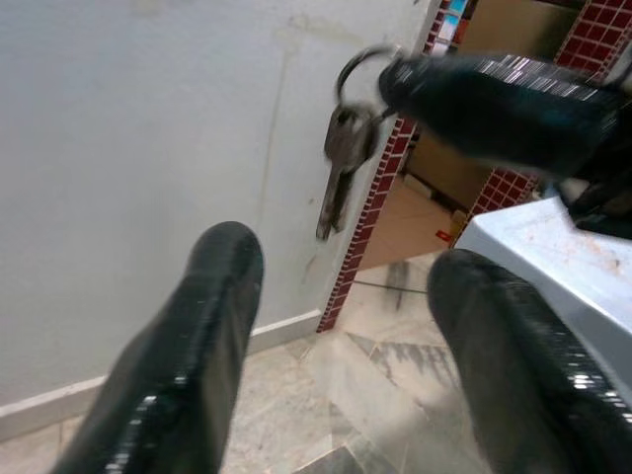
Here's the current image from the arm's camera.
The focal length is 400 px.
In the real scene, the silver key located at (340, 157) and the surface at (372, 220) are separated by 0.898 meters, point to point.
In the real scene, the surface at (216, 316) and the surface at (299, 386) are separated by 1.022 meters, point to point.
In the real scene, the surface at (203, 149) and the surface at (532, 330) are separated by 0.658 meters, point to point.
In the real scene, the surface at (361, 204) and the surface at (21, 63) are separated by 0.703 meters, point to point.
The estimated depth of the silver key located at (340, 157) from the camera is 0.135 meters.
From the viewpoint of this photo, the surface at (216, 316) is 0.067 meters away.
Looking at the surface at (361, 204) and the surface at (532, 330), what sits nearer the lens is the surface at (532, 330).
